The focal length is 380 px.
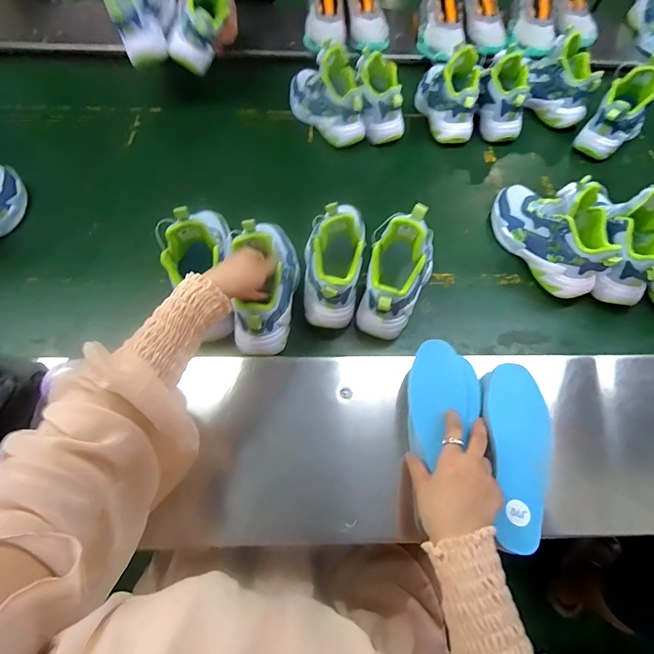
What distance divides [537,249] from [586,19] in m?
0.80

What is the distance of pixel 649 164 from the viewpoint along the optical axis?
85.6cm

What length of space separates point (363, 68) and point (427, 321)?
1.757 ft

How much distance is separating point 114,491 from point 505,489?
16.43 inches

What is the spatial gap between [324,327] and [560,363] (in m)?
0.61

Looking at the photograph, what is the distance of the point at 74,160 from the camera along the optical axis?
844mm

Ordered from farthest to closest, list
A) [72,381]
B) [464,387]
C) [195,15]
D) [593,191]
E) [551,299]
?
[195,15]
[551,299]
[593,191]
[464,387]
[72,381]

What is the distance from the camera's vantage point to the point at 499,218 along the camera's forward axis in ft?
2.36

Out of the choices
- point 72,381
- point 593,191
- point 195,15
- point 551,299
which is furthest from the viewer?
point 195,15

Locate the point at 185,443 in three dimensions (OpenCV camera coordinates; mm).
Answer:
(-152, 124, 409)

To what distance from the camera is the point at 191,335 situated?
0.39 meters

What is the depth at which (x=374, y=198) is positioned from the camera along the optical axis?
0.80 meters

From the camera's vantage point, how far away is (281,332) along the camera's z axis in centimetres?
55.9

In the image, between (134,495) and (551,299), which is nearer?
(134,495)

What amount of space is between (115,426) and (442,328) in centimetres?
48.5

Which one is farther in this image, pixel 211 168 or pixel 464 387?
pixel 211 168

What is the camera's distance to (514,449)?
467mm

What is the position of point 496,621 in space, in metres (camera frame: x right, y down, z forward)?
(0.148, 0.257, 0.334)

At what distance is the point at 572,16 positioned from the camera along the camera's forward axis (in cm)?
99.2

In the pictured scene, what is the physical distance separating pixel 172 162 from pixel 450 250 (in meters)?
0.60

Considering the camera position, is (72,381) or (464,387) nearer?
(72,381)

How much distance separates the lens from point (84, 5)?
107.3 cm

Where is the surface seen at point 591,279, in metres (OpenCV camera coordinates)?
(0.434, -0.078, 0.628)
